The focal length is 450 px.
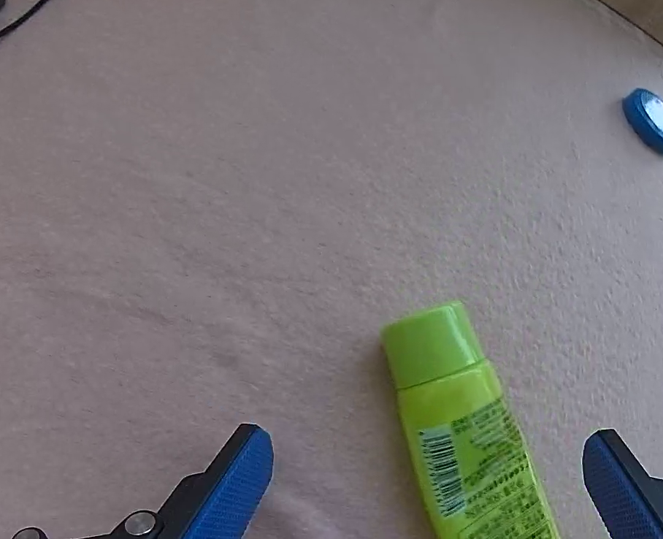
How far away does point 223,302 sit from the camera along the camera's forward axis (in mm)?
139

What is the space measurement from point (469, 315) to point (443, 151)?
0.072 metres

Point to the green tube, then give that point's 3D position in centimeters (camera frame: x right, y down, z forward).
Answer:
(485, 494), at (4.3, 6.6, 11.4)

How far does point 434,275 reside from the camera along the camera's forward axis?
15.7 cm

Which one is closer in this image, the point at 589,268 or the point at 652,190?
the point at 589,268

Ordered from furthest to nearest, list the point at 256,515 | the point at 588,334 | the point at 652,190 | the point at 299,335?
1. the point at 652,190
2. the point at 588,334
3. the point at 299,335
4. the point at 256,515

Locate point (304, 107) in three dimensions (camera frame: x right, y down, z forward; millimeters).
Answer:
(-13, -66, 176)

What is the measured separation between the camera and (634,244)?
187mm

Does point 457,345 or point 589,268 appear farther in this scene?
point 589,268

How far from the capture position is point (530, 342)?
0.154 m

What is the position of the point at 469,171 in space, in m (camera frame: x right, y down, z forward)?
(0.057, -0.042, 0.180)

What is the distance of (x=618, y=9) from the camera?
30.8 centimetres

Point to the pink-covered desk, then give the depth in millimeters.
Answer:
(280, 172), 162 millimeters

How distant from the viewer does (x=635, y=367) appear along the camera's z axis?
15.9 centimetres

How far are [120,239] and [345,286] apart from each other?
7.9cm

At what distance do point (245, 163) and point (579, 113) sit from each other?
187 millimetres

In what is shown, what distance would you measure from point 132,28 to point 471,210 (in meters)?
0.181

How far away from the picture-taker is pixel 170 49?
0.581 feet

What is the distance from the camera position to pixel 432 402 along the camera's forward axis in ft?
0.403
